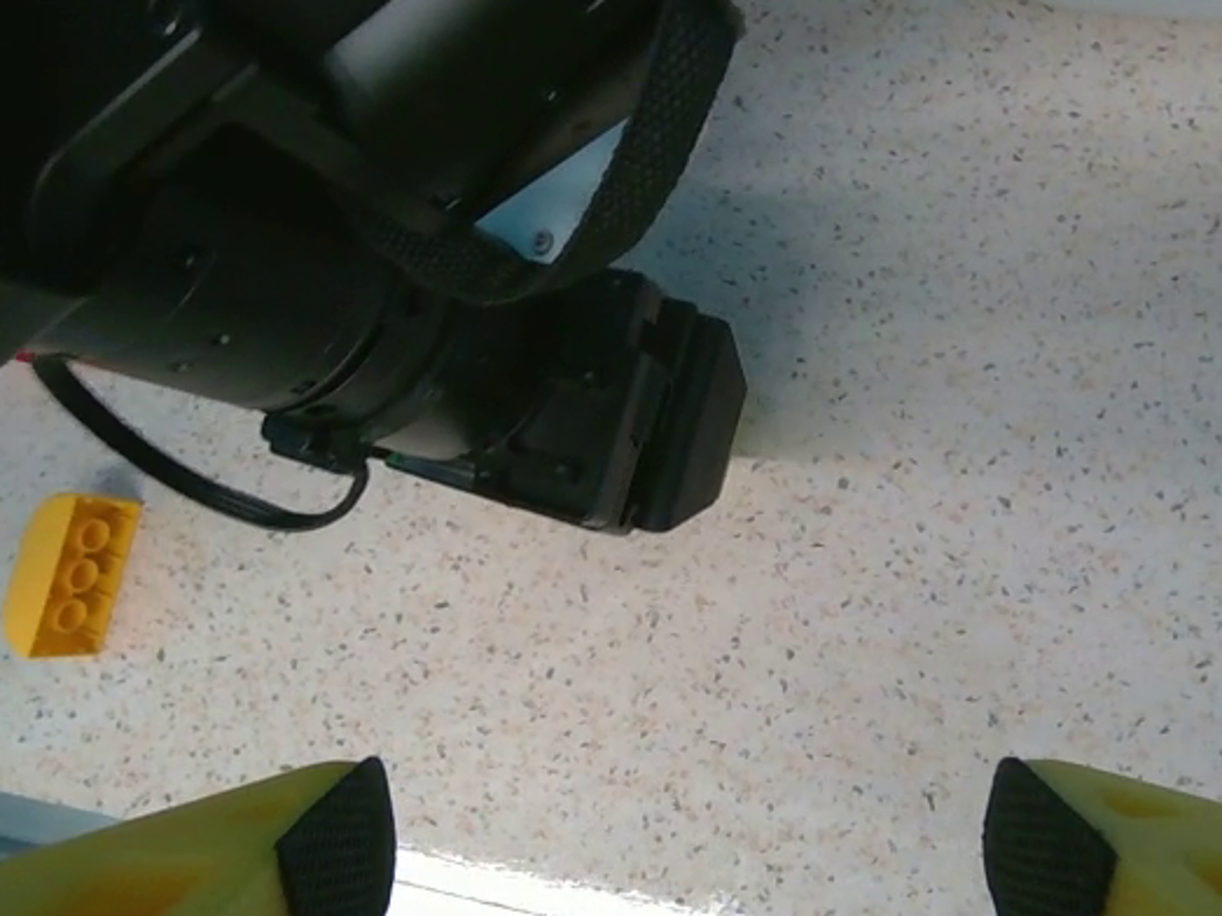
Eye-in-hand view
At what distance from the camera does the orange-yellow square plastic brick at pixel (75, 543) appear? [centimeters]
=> The orange-yellow square plastic brick at pixel (75, 543) sits about 35 cm away.
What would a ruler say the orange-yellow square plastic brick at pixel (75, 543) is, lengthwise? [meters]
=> Approximately 0.06 m.
